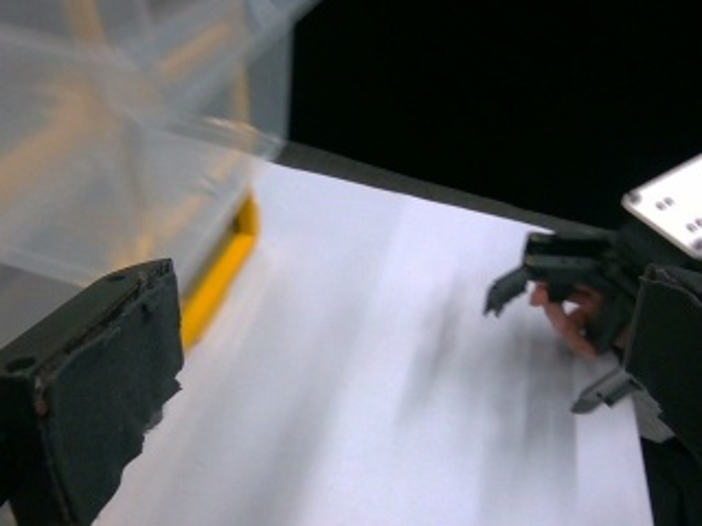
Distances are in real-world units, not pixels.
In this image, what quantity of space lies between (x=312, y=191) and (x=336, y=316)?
185 mm

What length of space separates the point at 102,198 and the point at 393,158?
136.8 centimetres

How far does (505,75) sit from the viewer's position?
1.177 m

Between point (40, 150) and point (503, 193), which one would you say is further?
point (503, 193)

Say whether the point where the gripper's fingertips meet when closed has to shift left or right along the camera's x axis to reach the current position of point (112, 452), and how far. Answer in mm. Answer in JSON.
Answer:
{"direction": "left", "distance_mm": 48}

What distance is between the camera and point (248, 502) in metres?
0.309

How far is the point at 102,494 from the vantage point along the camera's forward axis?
69mm

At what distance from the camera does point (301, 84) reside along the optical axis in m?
1.362

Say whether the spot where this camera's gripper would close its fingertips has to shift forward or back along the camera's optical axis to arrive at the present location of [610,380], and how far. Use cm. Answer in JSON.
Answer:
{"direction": "forward", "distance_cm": 16.7}

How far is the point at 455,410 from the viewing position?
37.1cm

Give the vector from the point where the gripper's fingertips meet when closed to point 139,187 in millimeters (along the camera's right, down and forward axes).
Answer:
(-66, -26, 9)

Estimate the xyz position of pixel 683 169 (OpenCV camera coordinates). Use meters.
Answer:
(0.212, -0.059, 0.297)

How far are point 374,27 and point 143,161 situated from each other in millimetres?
1221

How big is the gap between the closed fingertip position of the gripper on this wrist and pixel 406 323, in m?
0.321

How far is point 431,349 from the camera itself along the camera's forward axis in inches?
16.10

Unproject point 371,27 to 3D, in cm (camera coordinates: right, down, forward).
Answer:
(5.3, -59.6, 119.4)

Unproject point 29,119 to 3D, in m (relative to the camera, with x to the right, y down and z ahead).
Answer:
(-0.076, -0.034, 0.112)

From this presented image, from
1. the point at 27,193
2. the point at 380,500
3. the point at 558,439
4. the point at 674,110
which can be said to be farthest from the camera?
the point at 674,110

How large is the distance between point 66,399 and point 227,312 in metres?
0.366

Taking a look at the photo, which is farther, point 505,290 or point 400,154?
point 400,154

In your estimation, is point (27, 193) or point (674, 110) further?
point (674, 110)

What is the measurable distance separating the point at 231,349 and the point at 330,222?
0.185 metres

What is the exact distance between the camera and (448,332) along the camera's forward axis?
0.425m

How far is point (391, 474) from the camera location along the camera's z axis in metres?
0.330

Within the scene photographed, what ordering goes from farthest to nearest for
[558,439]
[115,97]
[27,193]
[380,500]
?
[558,439], [380,500], [27,193], [115,97]

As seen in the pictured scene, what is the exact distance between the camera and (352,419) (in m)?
0.356

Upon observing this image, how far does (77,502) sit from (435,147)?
1389 mm
